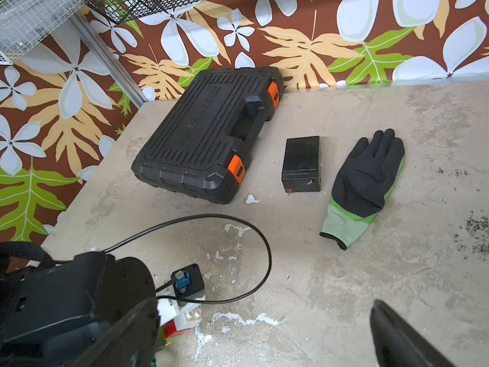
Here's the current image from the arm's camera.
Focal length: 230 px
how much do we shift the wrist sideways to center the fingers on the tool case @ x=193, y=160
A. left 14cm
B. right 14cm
A
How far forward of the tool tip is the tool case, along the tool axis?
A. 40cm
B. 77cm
A
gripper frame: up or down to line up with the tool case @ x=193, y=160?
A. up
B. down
B
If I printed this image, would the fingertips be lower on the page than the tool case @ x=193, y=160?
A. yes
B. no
A
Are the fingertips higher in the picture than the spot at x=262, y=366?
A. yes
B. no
A
